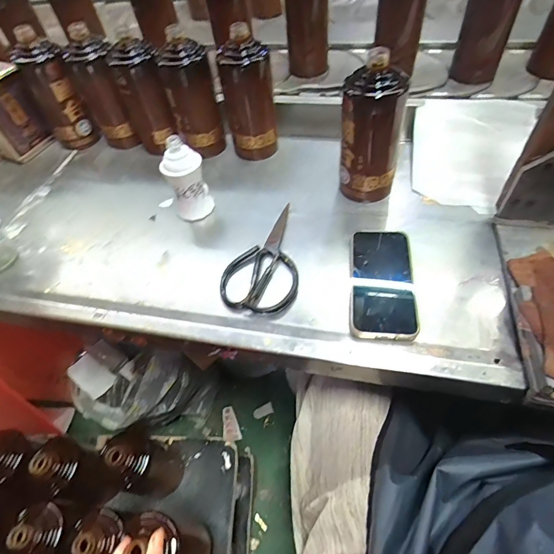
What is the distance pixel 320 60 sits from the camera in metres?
0.700

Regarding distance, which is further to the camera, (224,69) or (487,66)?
(487,66)

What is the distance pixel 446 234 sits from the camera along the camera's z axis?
1.624ft

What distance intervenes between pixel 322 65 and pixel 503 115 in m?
0.334

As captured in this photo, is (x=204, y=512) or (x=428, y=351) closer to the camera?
(x=428, y=351)

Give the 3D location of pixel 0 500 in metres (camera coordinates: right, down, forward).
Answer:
(-0.406, 0.329, 0.540)

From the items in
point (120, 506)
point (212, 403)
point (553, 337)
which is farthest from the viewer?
point (212, 403)

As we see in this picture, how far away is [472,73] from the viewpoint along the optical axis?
71.9 cm

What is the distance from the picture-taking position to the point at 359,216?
21.63 inches

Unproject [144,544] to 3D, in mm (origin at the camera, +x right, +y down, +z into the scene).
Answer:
(-143, 289, 397)

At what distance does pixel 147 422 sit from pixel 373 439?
71.0cm

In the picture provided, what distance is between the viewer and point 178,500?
0.642 metres

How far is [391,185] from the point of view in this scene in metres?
0.540

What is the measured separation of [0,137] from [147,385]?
1.775 ft

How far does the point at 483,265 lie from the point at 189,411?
836mm

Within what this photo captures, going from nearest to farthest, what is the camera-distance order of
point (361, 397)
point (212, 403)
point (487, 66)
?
1. point (361, 397)
2. point (487, 66)
3. point (212, 403)

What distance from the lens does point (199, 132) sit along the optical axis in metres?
0.615

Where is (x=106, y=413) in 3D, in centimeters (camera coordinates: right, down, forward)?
(-39.0, 31.3, 84.0)

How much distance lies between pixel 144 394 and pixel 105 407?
0.134 metres

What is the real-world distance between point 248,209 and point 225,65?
0.209 meters

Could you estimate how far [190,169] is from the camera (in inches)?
19.97

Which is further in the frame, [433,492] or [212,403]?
[212,403]

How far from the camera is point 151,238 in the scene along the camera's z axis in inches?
21.85
